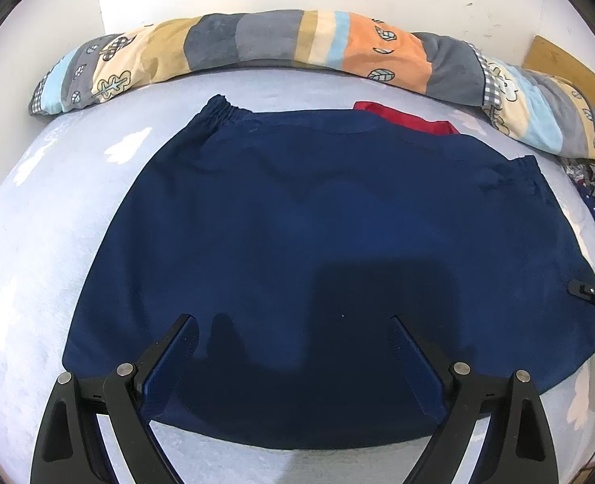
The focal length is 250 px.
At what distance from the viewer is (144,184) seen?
0.170 metres

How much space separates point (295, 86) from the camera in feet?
1.180

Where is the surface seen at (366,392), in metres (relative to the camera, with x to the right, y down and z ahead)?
(0.038, 0.081, 0.113)

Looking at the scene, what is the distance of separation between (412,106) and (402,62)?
3.82 inches

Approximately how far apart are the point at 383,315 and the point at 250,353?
0.080 metres

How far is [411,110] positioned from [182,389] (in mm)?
464

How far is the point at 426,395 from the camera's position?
66mm

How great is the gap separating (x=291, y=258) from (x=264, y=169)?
0.276 ft

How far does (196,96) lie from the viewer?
0.344 m

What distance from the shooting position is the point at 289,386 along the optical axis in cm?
11.5

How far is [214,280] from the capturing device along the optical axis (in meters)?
0.142

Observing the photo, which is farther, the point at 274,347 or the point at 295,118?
the point at 295,118

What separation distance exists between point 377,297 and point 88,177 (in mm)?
366

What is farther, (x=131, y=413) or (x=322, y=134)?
(x=322, y=134)

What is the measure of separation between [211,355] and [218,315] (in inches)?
0.94

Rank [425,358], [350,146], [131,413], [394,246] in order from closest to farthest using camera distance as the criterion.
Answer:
1. [131,413]
2. [425,358]
3. [394,246]
4. [350,146]

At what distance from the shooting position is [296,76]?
15.31 inches

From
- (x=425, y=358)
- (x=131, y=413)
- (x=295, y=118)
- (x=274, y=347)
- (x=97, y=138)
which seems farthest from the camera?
(x=97, y=138)

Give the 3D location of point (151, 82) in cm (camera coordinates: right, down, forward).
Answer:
(-33.0, -36.8, 40.4)

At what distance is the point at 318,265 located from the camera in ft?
0.493

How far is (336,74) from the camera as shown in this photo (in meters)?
0.407

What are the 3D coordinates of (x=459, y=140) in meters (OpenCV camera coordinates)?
(0.211, -0.133, 0.249)

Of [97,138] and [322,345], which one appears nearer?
[322,345]
